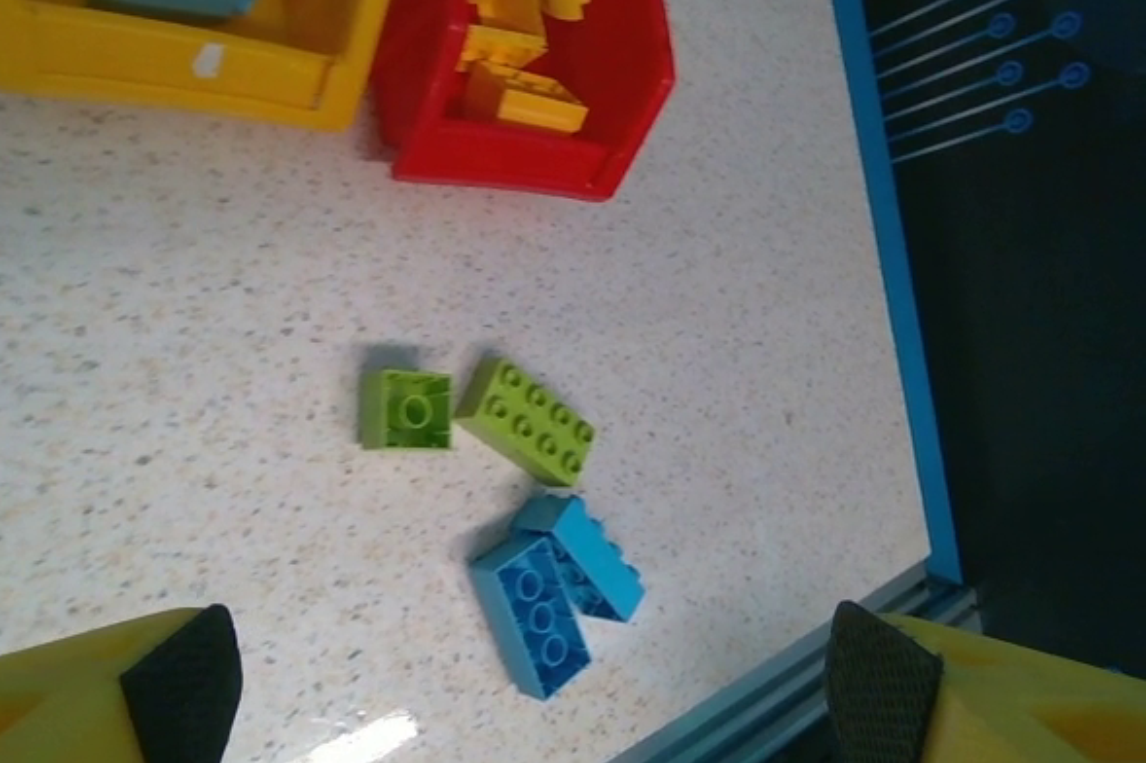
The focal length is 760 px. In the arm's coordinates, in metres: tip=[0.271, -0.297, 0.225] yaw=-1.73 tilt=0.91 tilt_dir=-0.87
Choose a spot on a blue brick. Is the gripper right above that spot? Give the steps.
Blue brick: at (516, 579)
Spot straight below the gripper: (138, 553)
Error right in the image ≈ 0.145 m
Error up in the image ≈ -0.013 m
Image right, in the arm's axes = (cos(yaw), sin(yaw)) = (cos(-1.73), sin(-1.73)) = (-0.159, -0.987)
Image up, in the arm's axes = (-sin(yaw), cos(yaw)) = (0.987, -0.159)
Move = error right · image right + error up · image up = 0.145 · (-0.159, -0.987) + (-0.013) · (0.987, -0.159) = (-0.036, -0.141) m
Goal = tip + move = (0.271, -0.297) + (-0.036, -0.141) = (0.235, -0.438) m
Distance to move = √((-0.036)² + (-0.141)²) = 0.146 m
Lined up (within 0.02 m)? 0.146 ≥ 0.02, so no
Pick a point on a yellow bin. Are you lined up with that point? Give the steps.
Yellow bin: at (286, 63)
Spot straight below the gripper: (138, 553)
Error right in the image ≈ 0.024 m
Error up in the image ≈ 0.169 m
Image right, in the arm's axes = (cos(yaw), sin(yaw)) = (cos(-1.73), sin(-1.73)) = (-0.159, -0.987)
Image up, in the arm's axes = (-sin(yaw), cos(yaw)) = (0.987, -0.159)
Move = error right · image right + error up · image up = 0.024 · (-0.159, -0.987) + 0.169 · (0.987, -0.159) = (0.163, -0.051) m
Goal = tip + move = (0.271, -0.297) + (0.163, -0.051) = (0.434, -0.348) m
Distance to move = √(0.163² + (-0.051)²) = 0.171 m
Lined up (within 0.02 m)? 0.171 ≥ 0.02, so no
